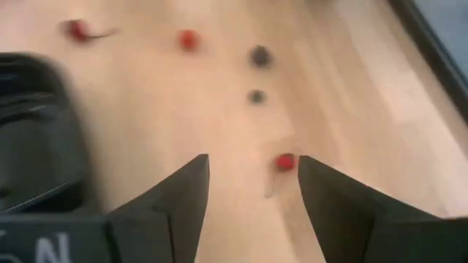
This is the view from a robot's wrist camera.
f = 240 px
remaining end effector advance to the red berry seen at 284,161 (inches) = 5.2
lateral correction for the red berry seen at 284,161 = right
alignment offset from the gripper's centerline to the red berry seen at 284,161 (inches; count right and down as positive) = 1.7, 2.5
